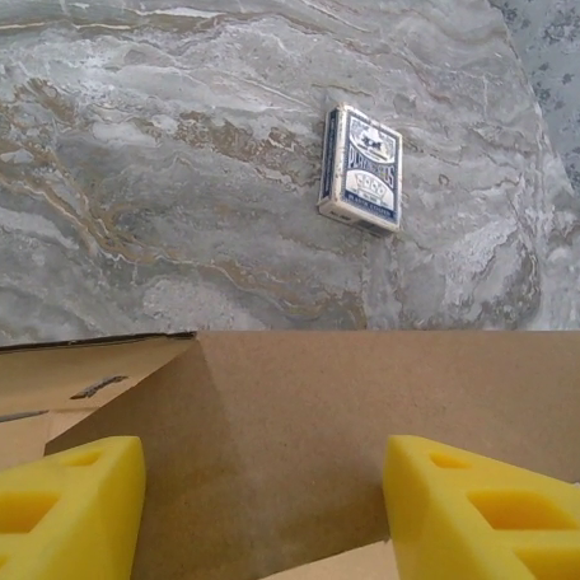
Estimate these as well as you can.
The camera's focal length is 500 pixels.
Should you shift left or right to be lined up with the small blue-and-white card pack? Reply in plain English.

Relative to the gripper, the small blue-and-white card pack is on the right.

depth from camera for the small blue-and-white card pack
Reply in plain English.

The picture puts the small blue-and-white card pack at a depth of 37.6 centimeters.

